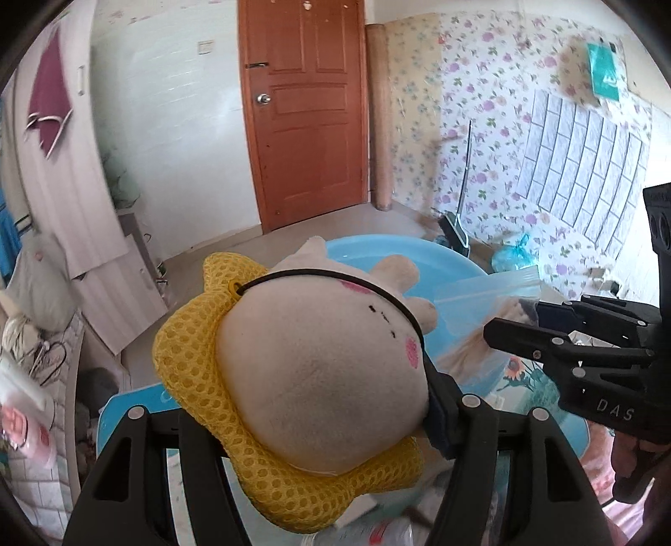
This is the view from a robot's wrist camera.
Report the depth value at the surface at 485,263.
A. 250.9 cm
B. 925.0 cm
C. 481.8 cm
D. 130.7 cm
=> D
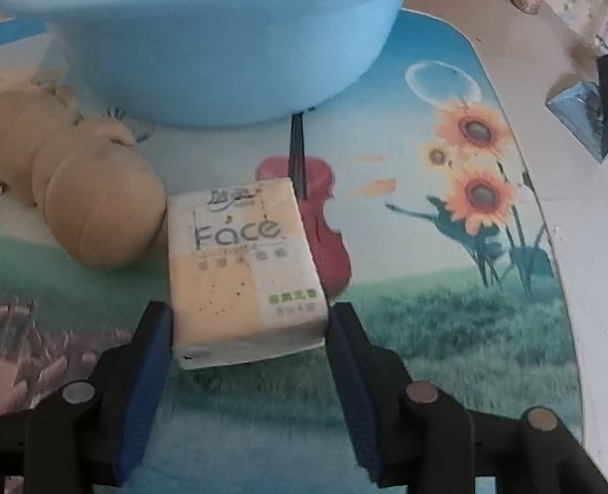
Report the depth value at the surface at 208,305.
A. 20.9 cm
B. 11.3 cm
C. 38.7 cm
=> B
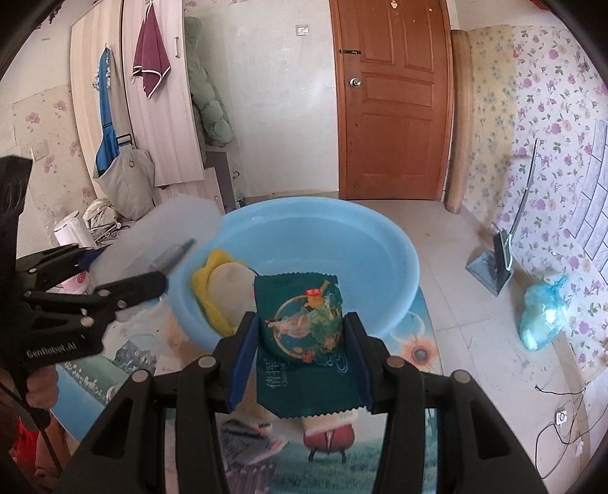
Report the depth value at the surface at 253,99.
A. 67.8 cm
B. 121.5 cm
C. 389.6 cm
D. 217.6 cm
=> B
